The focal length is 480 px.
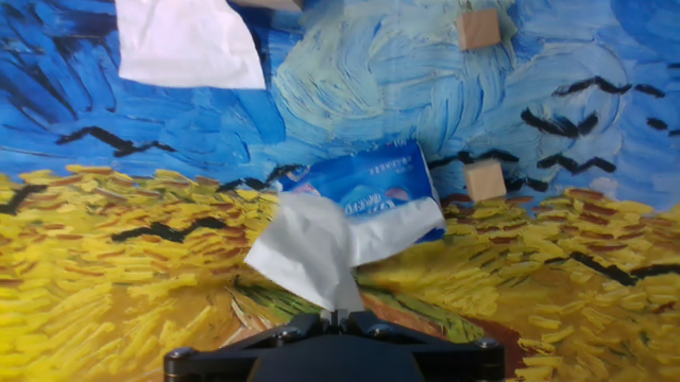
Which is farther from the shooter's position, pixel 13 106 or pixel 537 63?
pixel 13 106

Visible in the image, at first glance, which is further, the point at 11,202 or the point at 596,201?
the point at 11,202

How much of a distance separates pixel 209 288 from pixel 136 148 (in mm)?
161

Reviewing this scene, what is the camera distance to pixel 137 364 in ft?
1.729

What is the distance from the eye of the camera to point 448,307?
495 mm

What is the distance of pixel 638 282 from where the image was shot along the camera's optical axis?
480 mm

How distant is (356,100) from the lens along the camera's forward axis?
459 mm

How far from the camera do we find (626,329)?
1.608ft

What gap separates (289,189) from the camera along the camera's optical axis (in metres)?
0.440

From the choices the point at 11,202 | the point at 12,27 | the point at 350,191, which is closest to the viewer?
the point at 350,191

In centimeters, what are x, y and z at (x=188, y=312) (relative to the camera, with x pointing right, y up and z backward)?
(-16.4, -13.4, -51.2)

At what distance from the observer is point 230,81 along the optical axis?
459 mm

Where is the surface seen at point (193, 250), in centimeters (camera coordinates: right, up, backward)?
(-15.5, -6.7, -49.7)

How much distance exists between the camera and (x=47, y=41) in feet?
1.515

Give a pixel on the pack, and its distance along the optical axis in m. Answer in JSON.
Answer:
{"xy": [366, 181], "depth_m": 0.428}

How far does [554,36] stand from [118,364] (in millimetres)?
556

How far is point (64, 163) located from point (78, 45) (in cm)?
11.9

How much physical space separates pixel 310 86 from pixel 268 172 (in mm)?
95
